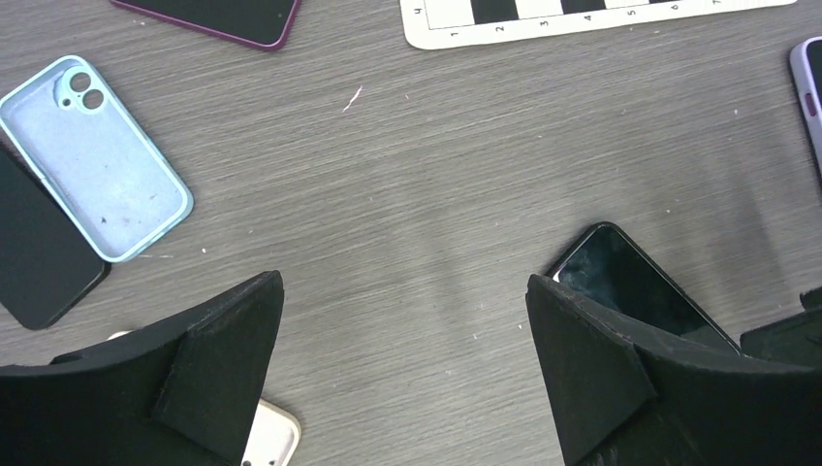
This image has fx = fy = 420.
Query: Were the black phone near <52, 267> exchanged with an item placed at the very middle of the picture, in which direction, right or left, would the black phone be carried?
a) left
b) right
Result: b
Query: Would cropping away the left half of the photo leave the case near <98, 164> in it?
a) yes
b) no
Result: b
